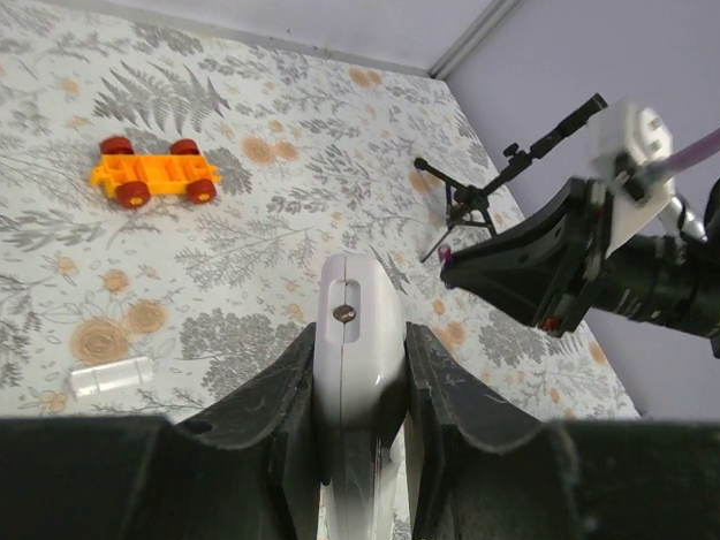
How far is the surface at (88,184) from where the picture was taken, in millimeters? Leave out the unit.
440
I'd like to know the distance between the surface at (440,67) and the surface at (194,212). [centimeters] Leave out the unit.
67.3
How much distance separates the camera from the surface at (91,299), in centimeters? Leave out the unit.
39.6
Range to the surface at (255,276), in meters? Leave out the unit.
0.494
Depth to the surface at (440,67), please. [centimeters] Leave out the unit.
97.0
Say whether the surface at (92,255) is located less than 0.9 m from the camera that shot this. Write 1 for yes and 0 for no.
1
